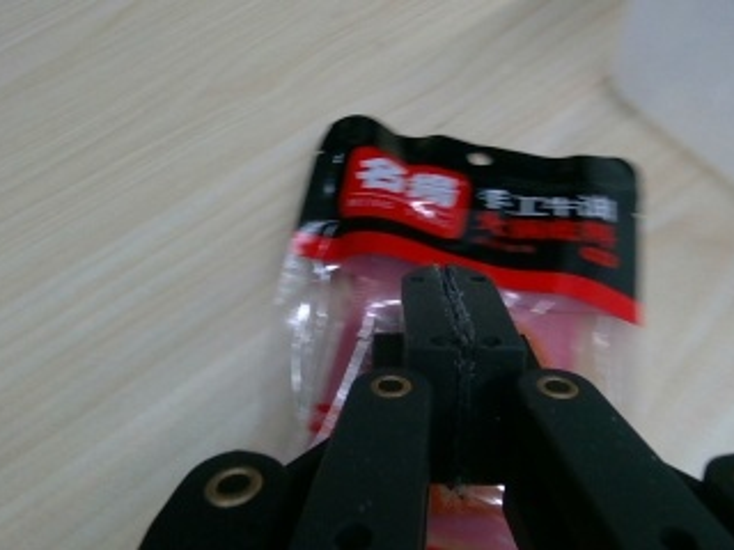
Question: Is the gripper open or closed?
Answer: The gripper is closed.

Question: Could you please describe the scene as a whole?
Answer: A packet with a black and red top bearing Chinese characters and a transparent lower section lies on a light wood-grain surface. A black mechanical gripper extends over it from the bottom of the view and hides part of it. Part of a pale, whitish object is visible in the upper right corner.

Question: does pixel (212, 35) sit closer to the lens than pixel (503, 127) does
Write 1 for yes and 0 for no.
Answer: 0

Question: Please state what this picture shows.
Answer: The picture shows a black robotic gripper positioned over a plastic packet with a black and red header, which lies on a pale wood-grain surface.

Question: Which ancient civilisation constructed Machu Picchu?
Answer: Machu Picchu was constructed by the Inca civilisation.

